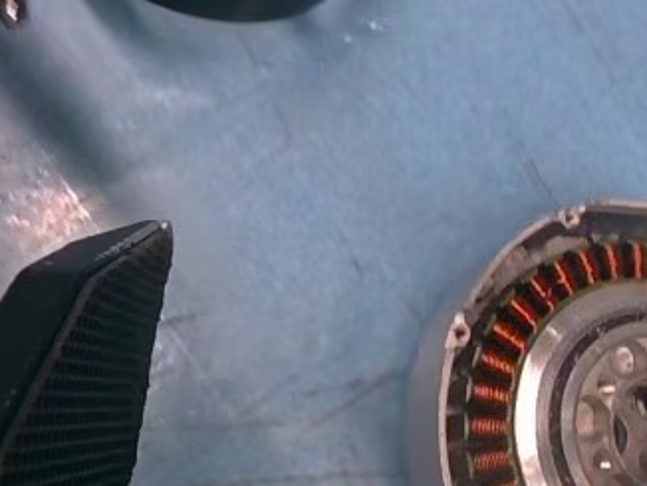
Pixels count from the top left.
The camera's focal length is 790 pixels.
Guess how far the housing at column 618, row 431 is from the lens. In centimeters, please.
It's about 16.6 cm away.

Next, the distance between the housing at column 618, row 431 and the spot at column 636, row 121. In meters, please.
~0.094 m

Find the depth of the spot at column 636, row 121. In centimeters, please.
It's 21.8 cm away.

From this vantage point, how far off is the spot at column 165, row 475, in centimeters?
Looks like 17.2 cm.

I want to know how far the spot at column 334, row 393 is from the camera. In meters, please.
Approximately 0.184 m.

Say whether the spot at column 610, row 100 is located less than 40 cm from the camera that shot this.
yes

